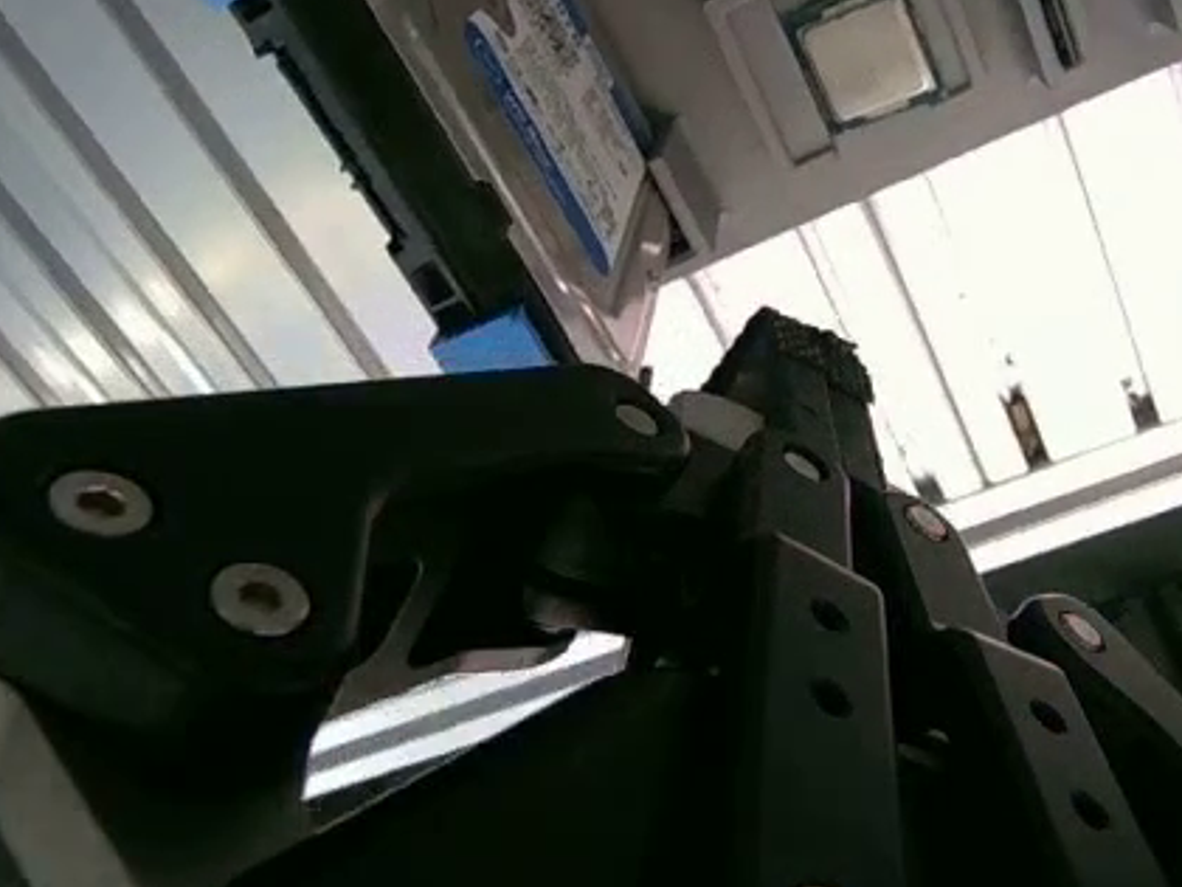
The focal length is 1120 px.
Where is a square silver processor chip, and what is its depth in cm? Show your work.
Pixel: (868, 57)
Opposite edges: (844, 1), (889, 114)
Size in pixels = sqrt((889 - 844)^2 + (114 - 1)^2) = 122 px
Physical size: about 3.4 cm
Distance from the camera = focal length * physical size / size in pixels = 1120 * 3.4 / 122 = 31.2 cm
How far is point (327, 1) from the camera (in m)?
0.18
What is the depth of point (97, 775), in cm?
7.0
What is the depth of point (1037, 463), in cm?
40.5
